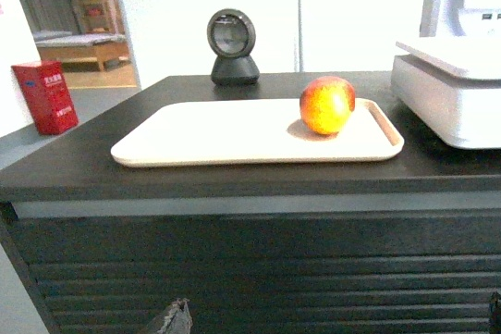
[request] Which is the more faraway one, the white scale seen at column 500, row 93 or the black round scanner seen at column 232, row 46?
[reply] the black round scanner
[request] Give me the width of the dark red mango seen at column 326, row 105, please. Use inches. Round it.
[reply] 2 inches
[request] Quick check: how far is the black checkout counter seen at column 277, row 269 from the dark red mango seen at column 326, row 105 (inches)? Round it.
[reply] 7 inches
[request] So how far away from us is the black checkout counter seen at column 277, row 269 in this picture (inches)? Round it.
[reply] 15 inches
